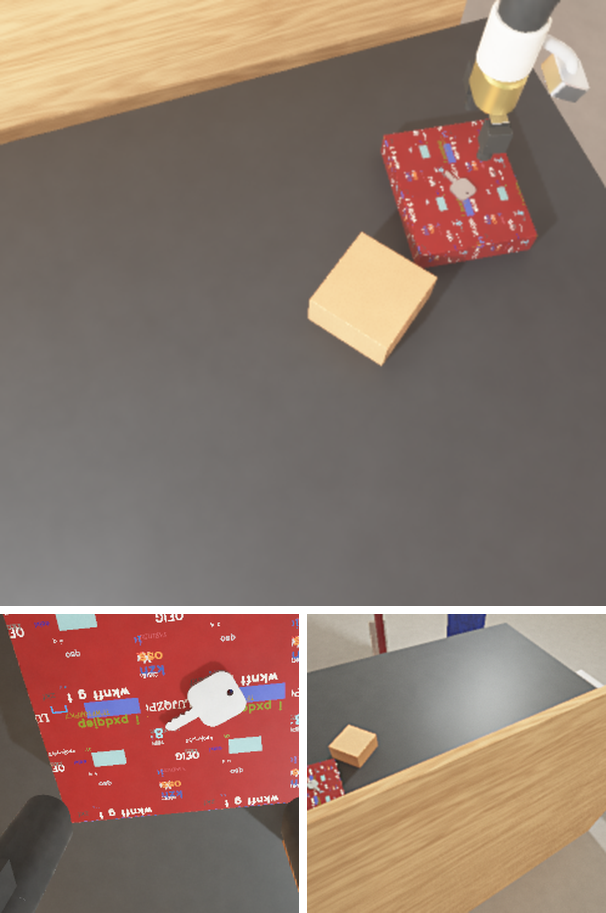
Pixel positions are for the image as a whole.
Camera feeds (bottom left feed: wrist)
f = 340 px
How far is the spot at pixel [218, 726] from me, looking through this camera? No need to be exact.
20 cm

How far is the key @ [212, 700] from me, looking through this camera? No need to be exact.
18 cm

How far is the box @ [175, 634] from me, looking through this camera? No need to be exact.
17 cm

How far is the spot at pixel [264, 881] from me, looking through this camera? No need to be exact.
31 cm

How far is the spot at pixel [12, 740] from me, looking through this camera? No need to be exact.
26 cm

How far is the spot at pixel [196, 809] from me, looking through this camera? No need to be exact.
23 cm

